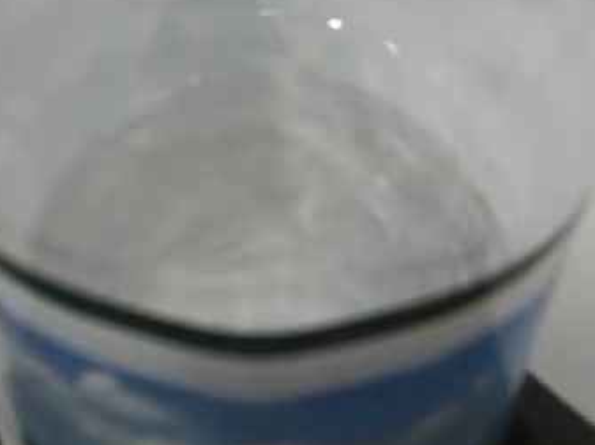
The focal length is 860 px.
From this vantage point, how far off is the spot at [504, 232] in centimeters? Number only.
25.1
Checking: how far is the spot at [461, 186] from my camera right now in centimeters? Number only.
26.4
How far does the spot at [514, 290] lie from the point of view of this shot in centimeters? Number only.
23.1
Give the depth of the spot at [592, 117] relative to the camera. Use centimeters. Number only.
29.1
